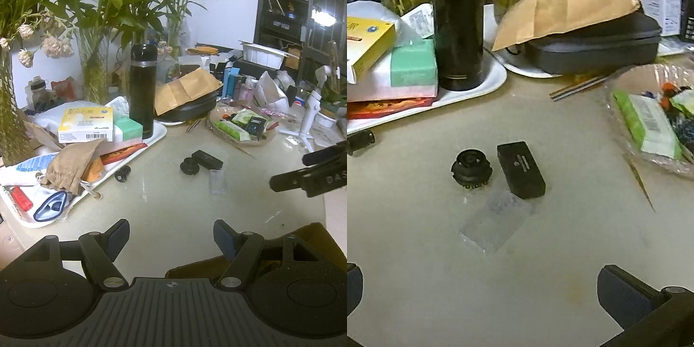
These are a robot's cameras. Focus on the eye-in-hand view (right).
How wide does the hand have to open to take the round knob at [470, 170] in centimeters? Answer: 3.9
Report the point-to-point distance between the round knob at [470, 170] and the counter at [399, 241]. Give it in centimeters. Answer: 9.8
